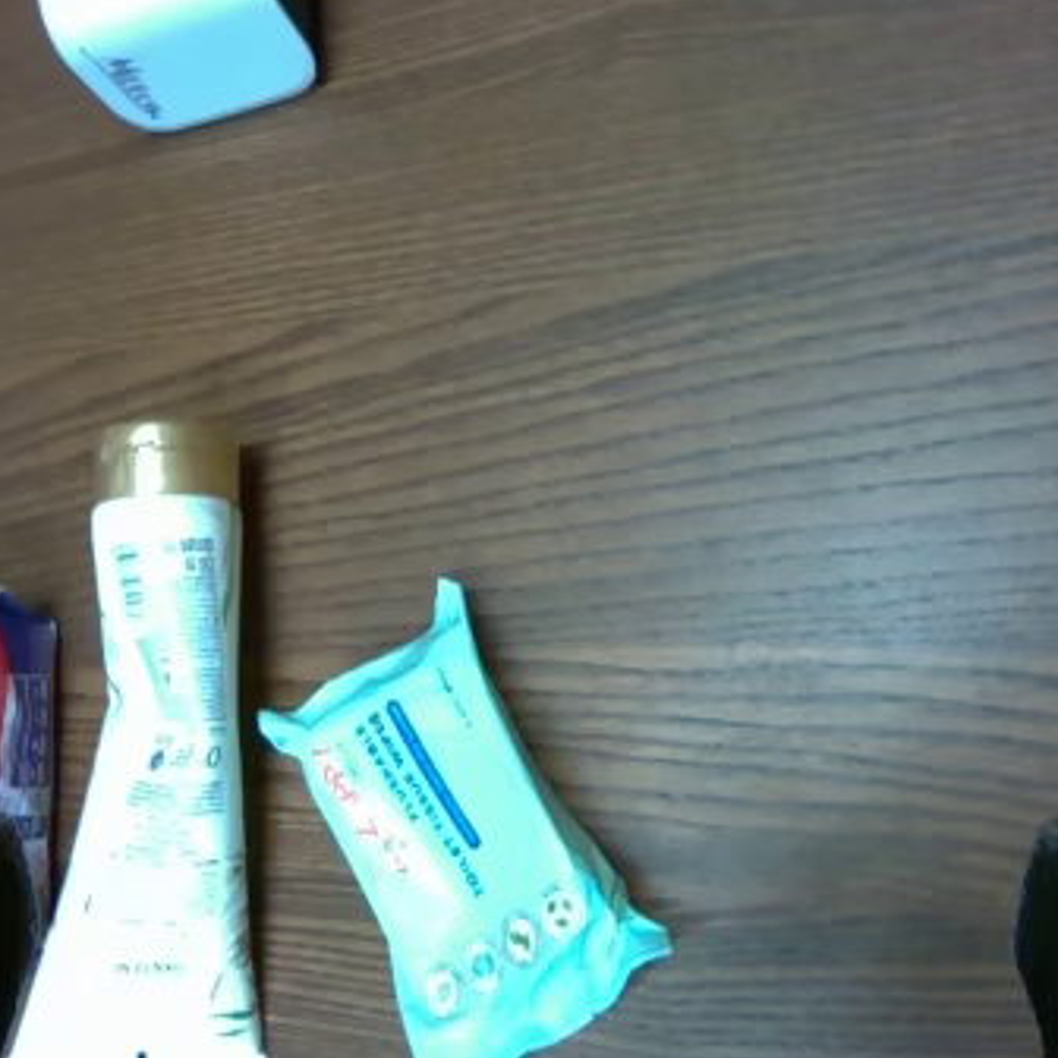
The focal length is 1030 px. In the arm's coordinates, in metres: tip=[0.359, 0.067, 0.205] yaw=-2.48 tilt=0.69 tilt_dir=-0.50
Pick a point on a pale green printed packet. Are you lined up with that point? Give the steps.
Pale green printed packet: pixel (517, 933)
Going straight down, the gripper lands at: (754, 763)
Gap right in the image ≈ -0.062 m
Gap up in the image ≈ -0.045 m
Image right, in the arm's axes = (cos(yaw), sin(yaw)) = (cos(-2.48), sin(-2.48)) = (-0.789, -0.614)
Image up, in the arm's axes = (-sin(yaw), cos(yaw)) = (0.614, -0.789)
Move = gap right · image right + gap up · image up = -0.062 · (-0.789, -0.614) + (-0.045) · (0.614, -0.789) = (0.021, 0.074) m
Goal = tip + move = (0.359, 0.067) + (0.021, 0.074) = (0.380, 0.141) m
Length of the move = √(0.021² + 0.074²) = 0.077 m
Lined up (within 0.02 m)? 0.077 ≥ 0.02, so no
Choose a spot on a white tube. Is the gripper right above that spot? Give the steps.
White tube: pixel (140, 1006)
Going straight down, the gripper lands at: (754, 763)
Gap right in the image ≈ -0.183 m
Gap up in the image ≈ -0.076 m
Image right, in the arm's axes = (cos(yaw), sin(yaw)) = (cos(-2.48), sin(-2.48)) = (-0.789, -0.614)
Image up, in the arm's axes = (-sin(yaw), cos(yaw)) = (0.614, -0.789)
Move = gap right · image right + gap up · image up = -0.183 · (-0.789, -0.614) + (-0.076) · (0.614, -0.789) = (0.098, 0.172) m
Goal = tip + move = (0.359, 0.067) + (0.098, 0.172) = (0.457, 0.239) m
Length of the move = √(0.098² + 0.172²) = 0.198 m
Lined up (within 0.02 m)? 0.198 ≥ 0.02, so no
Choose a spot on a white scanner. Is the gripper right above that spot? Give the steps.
White scanner: pixel (174, 14)
Going straight down, the gripper lands at: (754, 763)
Gap right in the image ≈ -0.184 m
Gap up in the image ≈ 0.250 m
Image right, in the arm's axes = (cos(yaw), sin(yaw)) = (cos(-2.48), sin(-2.48)) = (-0.789, -0.614)
Image up, in the arm's axes = (-sin(yaw), cos(yaw)) = (0.614, -0.789)
Move = gap right · image right + gap up · image up = -0.184 · (-0.789, -0.614) + 0.250 · (0.614, -0.789) = (0.299, -0.084) m
Goal = tip + move = (0.359, 0.067) + (0.299, -0.084) = (0.658, -0.017) m
Length of the move = √(0.299² + (-0.084)²) = 0.311 m
Lined up (within 0.02 m)? 0.311 ≥ 0.02, so no
